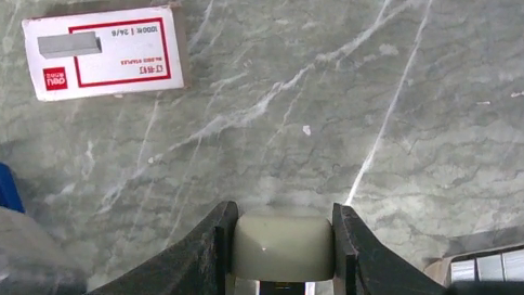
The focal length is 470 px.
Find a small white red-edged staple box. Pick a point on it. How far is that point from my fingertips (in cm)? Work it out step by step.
Where the fingertips would meet: pixel (288, 217), depth ~ 14.9 cm
Small white red-edged staple box: pixel (101, 52), depth ~ 20.9 cm
Ahead = object depth - fingertip depth = 20.9 - 14.9 = 6.0 cm
Right of the fingertips ~ -8.6 cm
Down from the fingertips ~ -6.6 cm
Total distance = sqrt(ahead**2 + right**2 + down**2) = sqrt(6.0**2 + (-8.6)**2 + (-6.6)**2) = 12.4 cm
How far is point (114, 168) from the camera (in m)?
0.236
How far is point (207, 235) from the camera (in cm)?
11.5
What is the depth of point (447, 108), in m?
0.229
